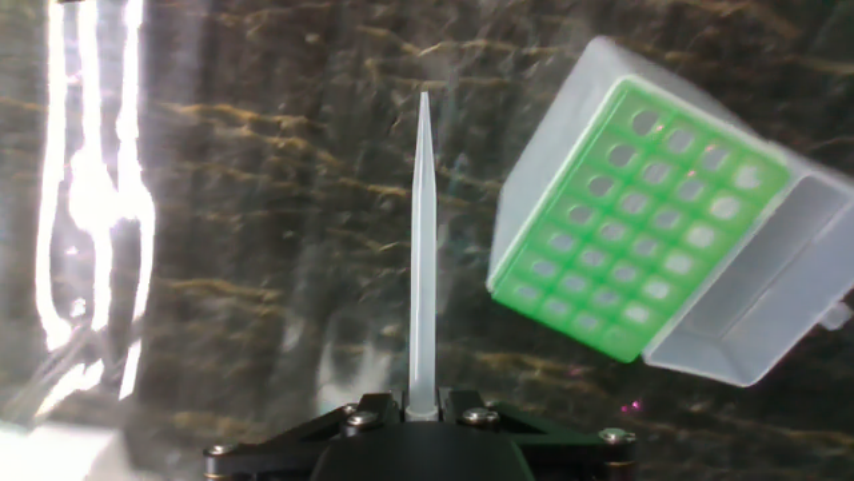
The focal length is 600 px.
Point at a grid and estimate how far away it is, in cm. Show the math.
Position in the image: (669, 187)
Endpoints: (572, 337), (707, 123)
Size in the image = sqrt((707 - 572)^2 + (337 - 123)^2) = 253 px
True size ≈ 12.1 cm
Depth = focal length * true size / size in the image = 600 * 12.1 / 253 = 28.7 cm
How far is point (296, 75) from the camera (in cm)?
40.7
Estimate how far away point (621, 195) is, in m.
0.275
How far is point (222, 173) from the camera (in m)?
0.447
